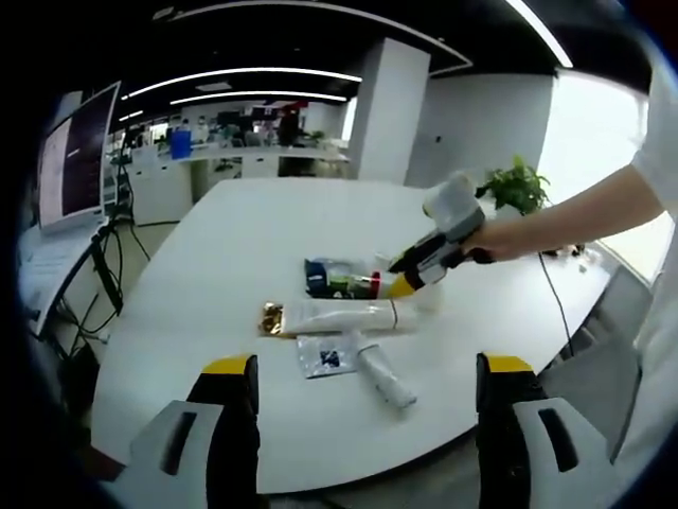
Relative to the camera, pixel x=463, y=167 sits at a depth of 2.564 metres.
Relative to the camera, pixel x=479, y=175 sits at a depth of 2.377 metres.
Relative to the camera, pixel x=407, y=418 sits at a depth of 0.196 metres.
